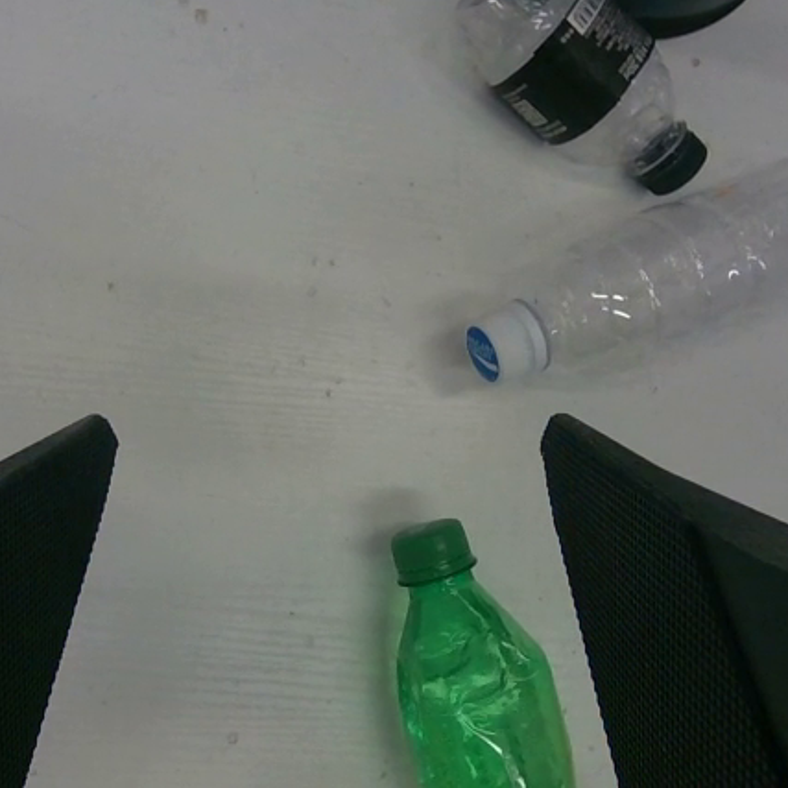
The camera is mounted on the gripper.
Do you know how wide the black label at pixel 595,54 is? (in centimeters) 4.2 cm
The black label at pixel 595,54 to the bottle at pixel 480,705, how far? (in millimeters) 264 mm
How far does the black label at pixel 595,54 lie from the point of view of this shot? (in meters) 0.300 m
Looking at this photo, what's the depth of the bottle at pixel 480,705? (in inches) 10.4 in
